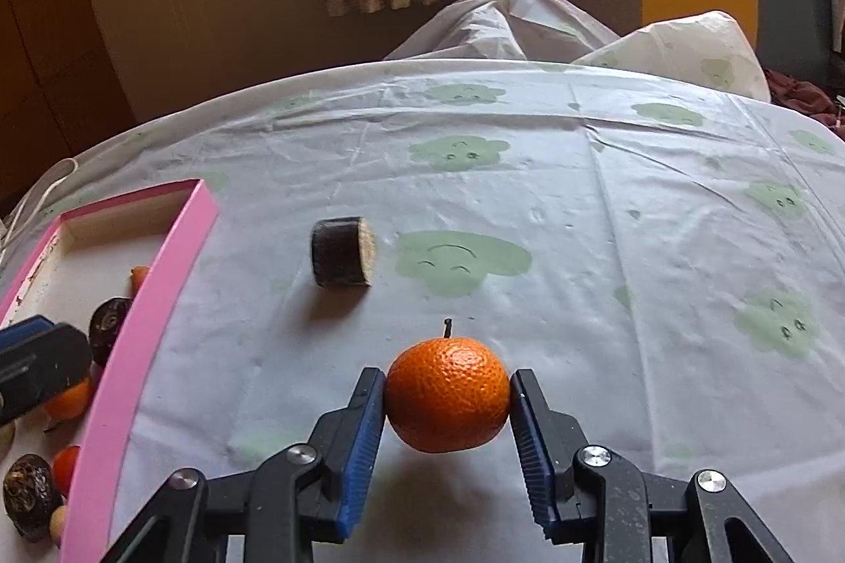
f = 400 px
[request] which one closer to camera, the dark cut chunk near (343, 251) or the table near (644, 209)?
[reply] The dark cut chunk.
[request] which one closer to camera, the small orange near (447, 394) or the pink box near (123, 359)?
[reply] The small orange.
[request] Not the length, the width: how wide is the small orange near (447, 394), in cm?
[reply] 3.7 centimetres.
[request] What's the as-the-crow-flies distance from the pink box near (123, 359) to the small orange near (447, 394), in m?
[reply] 0.160 metres.
